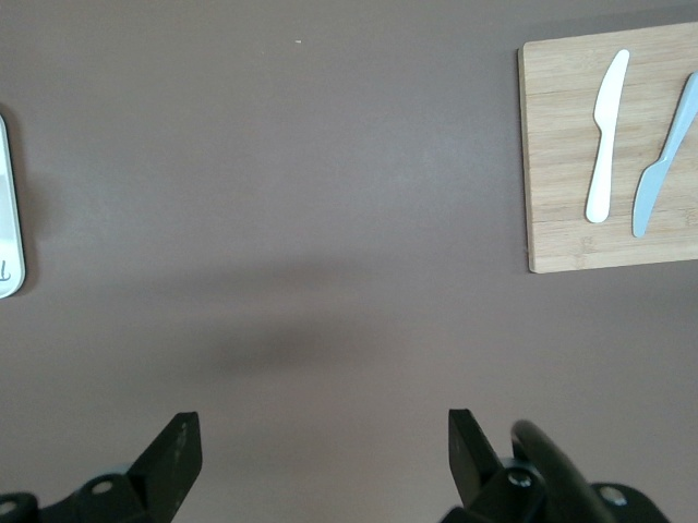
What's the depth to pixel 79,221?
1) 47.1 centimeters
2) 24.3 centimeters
1
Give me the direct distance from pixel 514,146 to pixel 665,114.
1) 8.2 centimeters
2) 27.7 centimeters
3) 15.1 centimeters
3
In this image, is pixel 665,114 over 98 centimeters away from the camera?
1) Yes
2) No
2
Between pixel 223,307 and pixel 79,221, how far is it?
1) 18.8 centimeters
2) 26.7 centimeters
1
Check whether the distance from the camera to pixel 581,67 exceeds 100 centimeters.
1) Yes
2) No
2
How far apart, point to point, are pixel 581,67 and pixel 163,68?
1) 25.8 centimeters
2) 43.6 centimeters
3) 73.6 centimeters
2
